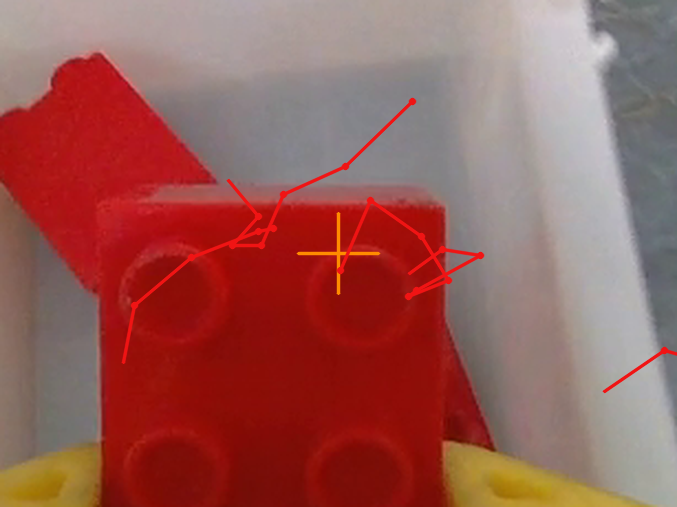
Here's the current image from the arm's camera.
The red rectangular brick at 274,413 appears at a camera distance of 79 millimeters.
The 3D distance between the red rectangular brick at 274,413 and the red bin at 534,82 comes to 62 millimeters.
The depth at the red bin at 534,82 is 116 millimeters.
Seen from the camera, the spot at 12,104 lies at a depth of 176 millimeters.
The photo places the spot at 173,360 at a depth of 78 millimeters.
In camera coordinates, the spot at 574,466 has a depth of 117 millimeters.
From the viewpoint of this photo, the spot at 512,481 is 85 millimeters away.
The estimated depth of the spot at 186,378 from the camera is 78 millimeters.
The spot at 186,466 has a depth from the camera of 79 millimeters.
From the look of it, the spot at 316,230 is 77 millimeters from the camera.
